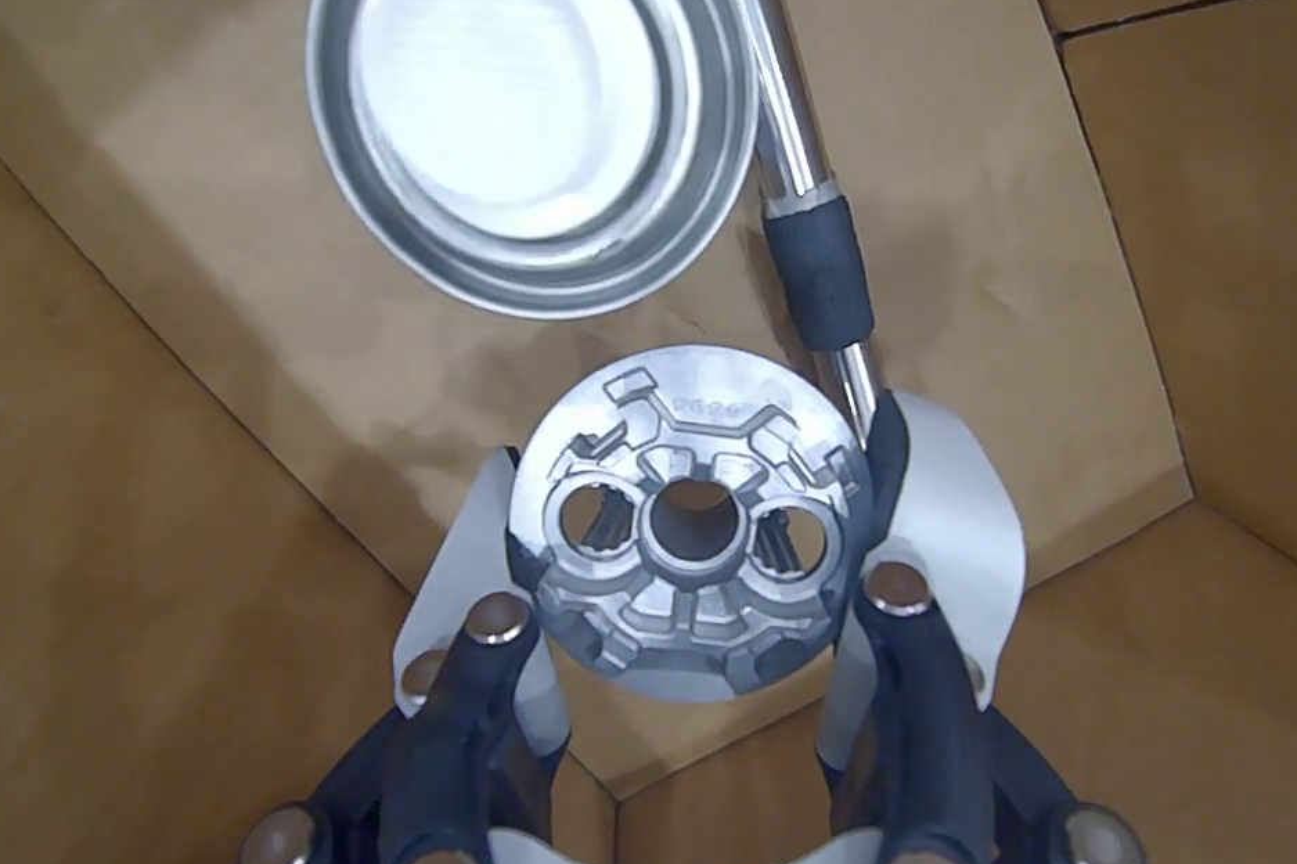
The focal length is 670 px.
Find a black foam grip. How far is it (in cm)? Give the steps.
Position in the image: (813, 245)
Endpoints: (804, 212), (845, 346)
Apparent span = sqrt((845 - 804)^2 + (346 - 212)^2) = 140 px
Physical span: about 3.4 cm
Distance = focal length * physical span / apparent span = 670 * 3.4 / 140 = 16.3 cm
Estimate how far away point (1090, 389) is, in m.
0.195
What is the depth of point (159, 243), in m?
0.161
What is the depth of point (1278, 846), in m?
0.133
